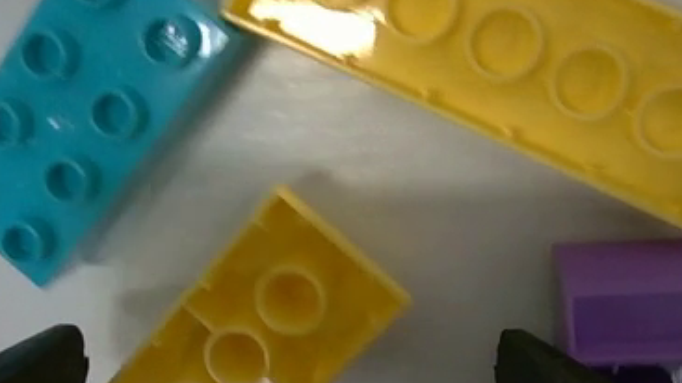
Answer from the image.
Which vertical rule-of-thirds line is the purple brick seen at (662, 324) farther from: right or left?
left
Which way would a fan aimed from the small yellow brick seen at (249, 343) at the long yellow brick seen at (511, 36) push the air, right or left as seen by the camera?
right
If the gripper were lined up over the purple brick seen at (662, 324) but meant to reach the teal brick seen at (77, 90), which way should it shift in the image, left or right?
left
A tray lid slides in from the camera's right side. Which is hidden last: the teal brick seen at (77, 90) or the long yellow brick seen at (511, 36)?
the teal brick
